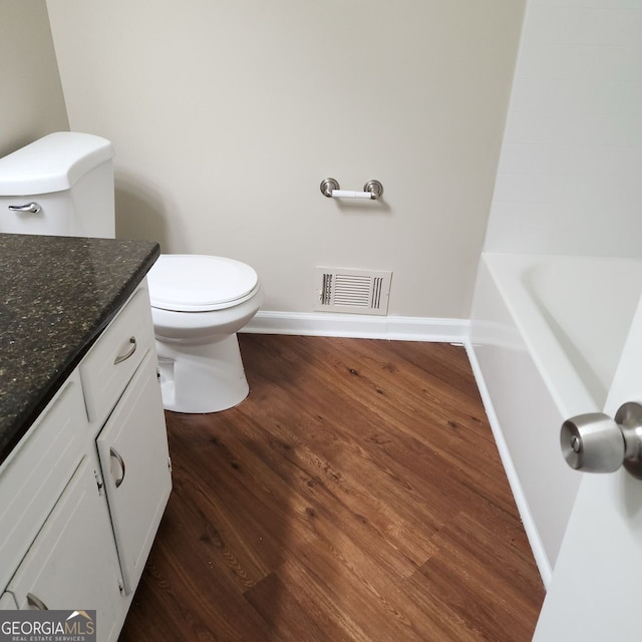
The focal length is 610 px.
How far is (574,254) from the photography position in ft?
7.65

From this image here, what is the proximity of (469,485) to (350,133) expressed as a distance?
1267 millimetres

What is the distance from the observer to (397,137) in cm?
219

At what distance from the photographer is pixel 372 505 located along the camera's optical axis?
5.76 ft

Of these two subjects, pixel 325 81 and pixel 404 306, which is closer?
pixel 325 81

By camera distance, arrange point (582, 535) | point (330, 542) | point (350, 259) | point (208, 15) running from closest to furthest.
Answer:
1. point (582, 535)
2. point (330, 542)
3. point (208, 15)
4. point (350, 259)

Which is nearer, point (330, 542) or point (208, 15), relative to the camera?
point (330, 542)

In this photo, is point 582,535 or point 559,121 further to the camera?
point 559,121

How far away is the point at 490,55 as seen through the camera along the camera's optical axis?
2.04 m

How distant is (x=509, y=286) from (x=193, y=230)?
121 centimetres

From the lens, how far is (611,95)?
2.06 meters

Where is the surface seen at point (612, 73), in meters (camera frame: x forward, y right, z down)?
(2.03, 0.97, -0.82)

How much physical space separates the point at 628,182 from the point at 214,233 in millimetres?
1549

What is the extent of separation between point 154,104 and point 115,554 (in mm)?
1563

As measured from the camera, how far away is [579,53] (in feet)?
6.56

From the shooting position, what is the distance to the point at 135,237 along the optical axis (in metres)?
2.44

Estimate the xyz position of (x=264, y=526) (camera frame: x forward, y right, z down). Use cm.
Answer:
(167, -16, 56)

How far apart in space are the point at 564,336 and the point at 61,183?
1.68 meters

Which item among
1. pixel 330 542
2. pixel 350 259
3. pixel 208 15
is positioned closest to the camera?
pixel 330 542

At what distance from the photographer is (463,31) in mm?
2010

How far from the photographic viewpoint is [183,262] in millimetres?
2049

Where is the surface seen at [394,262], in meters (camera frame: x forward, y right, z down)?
(2.42, 0.29, -0.23)

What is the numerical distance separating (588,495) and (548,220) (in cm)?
178
